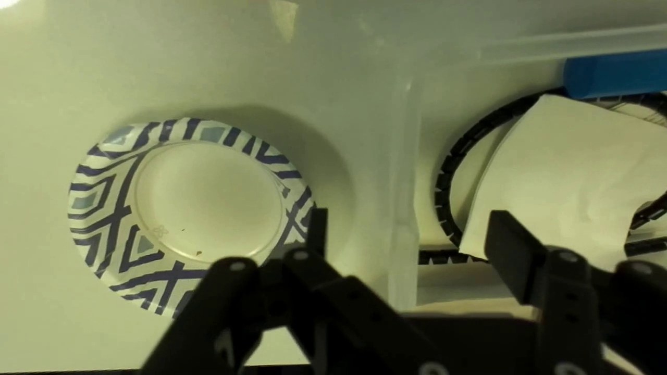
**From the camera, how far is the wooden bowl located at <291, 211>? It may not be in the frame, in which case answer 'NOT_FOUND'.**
NOT_FOUND

**Any idea how far the spot at <199, 155> is from the spot at <508, 142>?**
20.3 cm.

